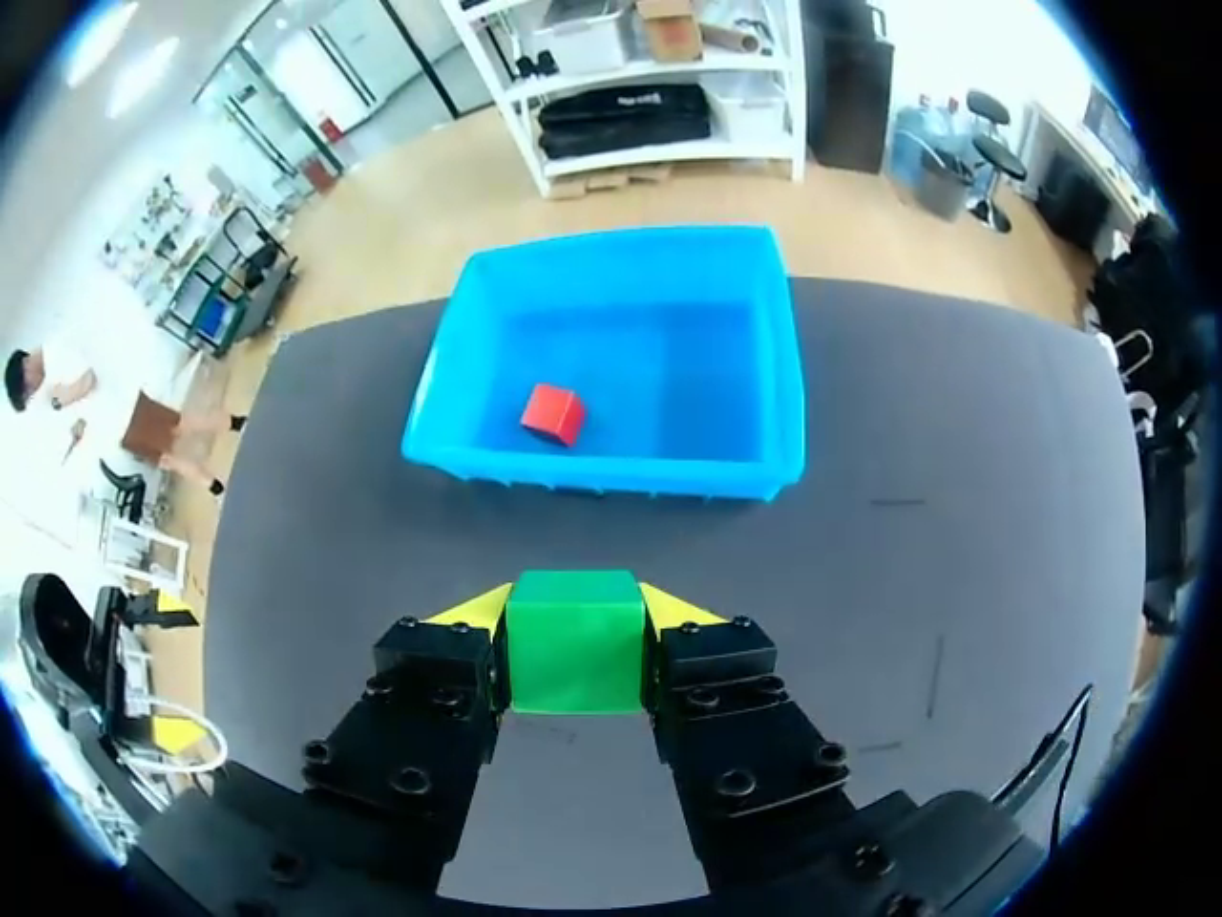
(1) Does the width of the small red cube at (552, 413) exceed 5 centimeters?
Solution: No
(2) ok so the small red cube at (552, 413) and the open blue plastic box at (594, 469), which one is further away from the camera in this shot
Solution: The small red cube lies farther out.
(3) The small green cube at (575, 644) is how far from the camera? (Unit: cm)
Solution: About 8.9 centimeters.
